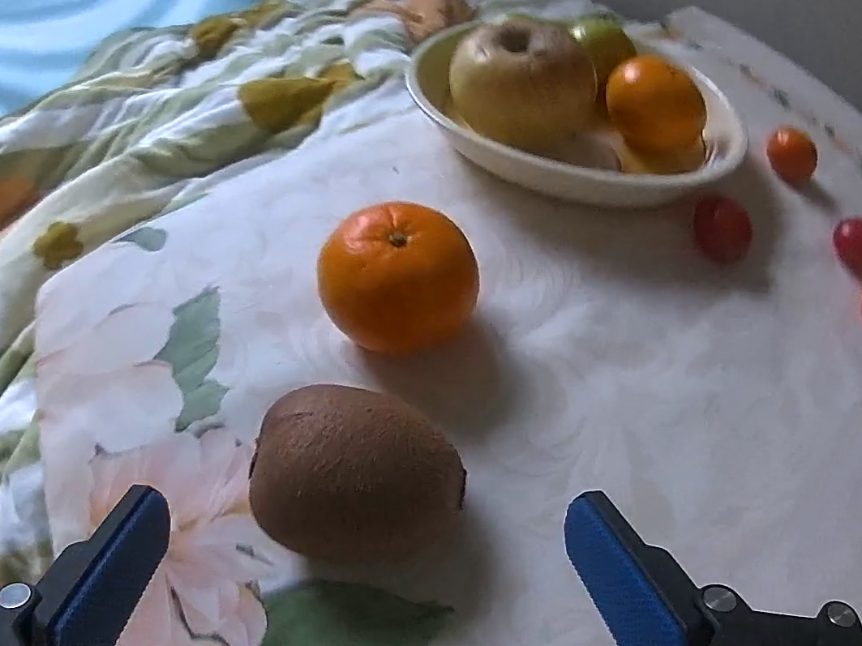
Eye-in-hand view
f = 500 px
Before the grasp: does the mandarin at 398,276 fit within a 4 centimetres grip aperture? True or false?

false

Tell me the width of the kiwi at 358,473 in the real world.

Something like 6.1 centimetres.

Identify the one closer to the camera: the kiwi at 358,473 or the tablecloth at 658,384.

Closer: the kiwi

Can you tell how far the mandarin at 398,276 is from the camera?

15.9 centimetres or so.

